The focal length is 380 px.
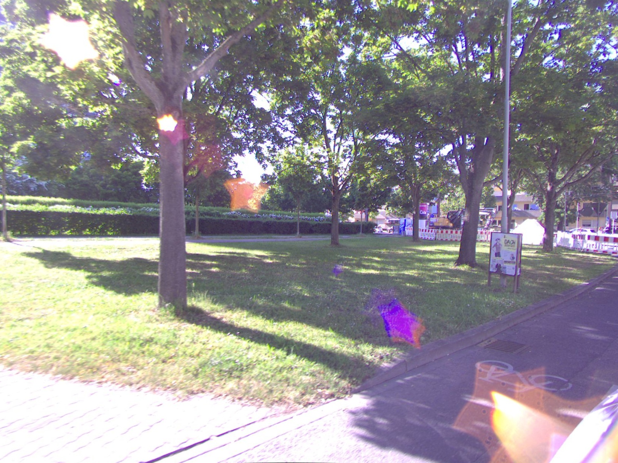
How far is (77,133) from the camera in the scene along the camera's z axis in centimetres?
1056

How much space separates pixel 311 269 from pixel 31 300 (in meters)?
6.79

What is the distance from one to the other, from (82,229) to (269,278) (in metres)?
17.8

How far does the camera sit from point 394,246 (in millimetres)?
22491

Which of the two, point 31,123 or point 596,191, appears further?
point 596,191

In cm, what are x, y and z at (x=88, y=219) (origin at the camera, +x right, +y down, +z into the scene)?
(-1304, -66, 2203)

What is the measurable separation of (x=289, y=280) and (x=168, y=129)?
4.68m

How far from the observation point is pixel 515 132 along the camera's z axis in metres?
10.6

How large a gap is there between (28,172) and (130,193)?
39731 mm

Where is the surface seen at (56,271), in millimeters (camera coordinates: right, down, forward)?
(-6220, 955, 9176)

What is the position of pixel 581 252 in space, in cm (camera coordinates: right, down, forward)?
(1348, 103, 1970)

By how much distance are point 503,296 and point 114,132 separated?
894 cm

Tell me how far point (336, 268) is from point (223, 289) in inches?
192

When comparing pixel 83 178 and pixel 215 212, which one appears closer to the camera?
pixel 215 212

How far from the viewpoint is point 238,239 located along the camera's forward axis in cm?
2523

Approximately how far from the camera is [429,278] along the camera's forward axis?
977 centimetres

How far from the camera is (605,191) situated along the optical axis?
59.0 meters

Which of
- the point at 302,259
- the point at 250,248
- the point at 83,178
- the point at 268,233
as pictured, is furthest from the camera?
the point at 83,178

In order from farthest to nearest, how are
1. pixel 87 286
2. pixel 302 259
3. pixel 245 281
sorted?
pixel 302 259
pixel 245 281
pixel 87 286

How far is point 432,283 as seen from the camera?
351 inches

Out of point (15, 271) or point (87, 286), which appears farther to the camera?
point (15, 271)

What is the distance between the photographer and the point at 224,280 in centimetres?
871

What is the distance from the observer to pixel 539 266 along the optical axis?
44.6ft
